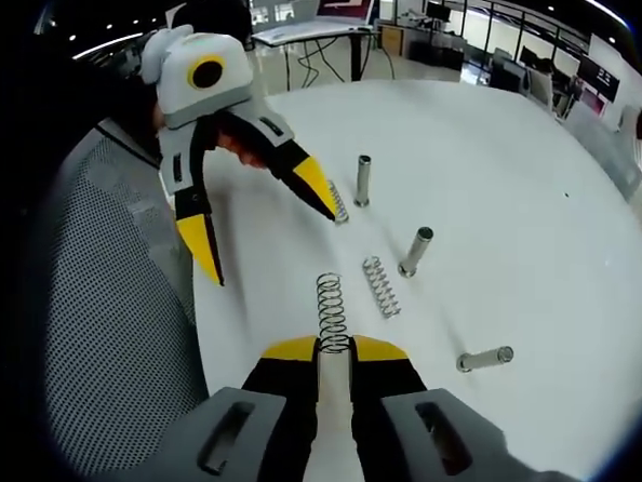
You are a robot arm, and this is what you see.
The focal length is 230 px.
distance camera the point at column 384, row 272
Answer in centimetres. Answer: about 19.2cm
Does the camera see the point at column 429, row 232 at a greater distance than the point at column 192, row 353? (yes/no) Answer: no
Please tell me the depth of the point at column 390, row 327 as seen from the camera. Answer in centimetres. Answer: about 16.5cm
